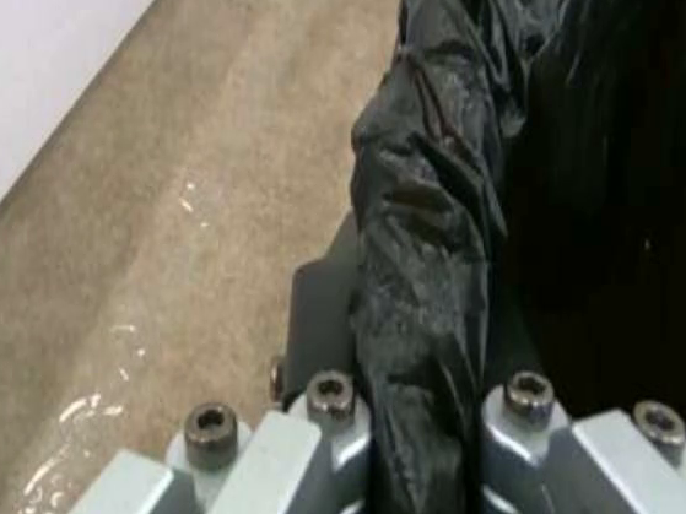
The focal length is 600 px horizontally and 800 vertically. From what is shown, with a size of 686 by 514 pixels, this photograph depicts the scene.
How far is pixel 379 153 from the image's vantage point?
0.393 feet

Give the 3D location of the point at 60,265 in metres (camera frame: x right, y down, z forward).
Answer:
(-0.284, 0.006, 0.605)

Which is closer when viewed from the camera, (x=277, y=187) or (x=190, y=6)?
(x=277, y=187)

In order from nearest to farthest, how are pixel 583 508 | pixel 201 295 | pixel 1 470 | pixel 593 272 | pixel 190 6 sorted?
pixel 583 508
pixel 593 272
pixel 1 470
pixel 201 295
pixel 190 6

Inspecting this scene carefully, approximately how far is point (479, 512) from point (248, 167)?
0.649 m

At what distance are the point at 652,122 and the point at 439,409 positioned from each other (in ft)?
0.427

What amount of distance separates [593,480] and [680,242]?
14.9 cm

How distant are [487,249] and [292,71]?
0.752 meters

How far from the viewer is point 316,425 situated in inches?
3.46

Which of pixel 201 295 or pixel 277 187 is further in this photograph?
pixel 277 187

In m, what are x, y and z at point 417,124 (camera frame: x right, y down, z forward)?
(0.016, -0.020, 0.123)

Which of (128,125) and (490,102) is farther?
(128,125)

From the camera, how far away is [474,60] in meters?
0.129

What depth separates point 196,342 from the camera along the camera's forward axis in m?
0.582

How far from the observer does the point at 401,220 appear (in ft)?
0.370

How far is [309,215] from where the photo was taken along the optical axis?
69.5 cm

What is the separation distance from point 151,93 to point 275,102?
15.8 cm

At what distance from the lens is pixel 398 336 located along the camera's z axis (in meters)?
0.102

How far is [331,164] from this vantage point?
0.744 meters

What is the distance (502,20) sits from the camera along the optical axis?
0.449 feet

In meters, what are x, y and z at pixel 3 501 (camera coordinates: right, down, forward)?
(-0.271, 0.147, 0.478)

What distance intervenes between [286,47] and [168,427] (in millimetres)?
480

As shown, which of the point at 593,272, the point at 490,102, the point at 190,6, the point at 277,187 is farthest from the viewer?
the point at 190,6
